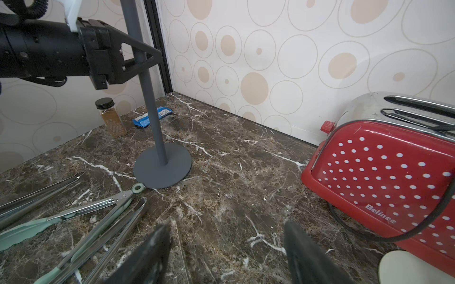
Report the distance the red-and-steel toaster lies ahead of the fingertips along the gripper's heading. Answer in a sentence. For the fingertips to be even with the red-and-steel toaster, the arm must advance 14.7 centimeters.
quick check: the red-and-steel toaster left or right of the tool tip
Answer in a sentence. Relative to the gripper, the red-and-steel toaster is on the right.
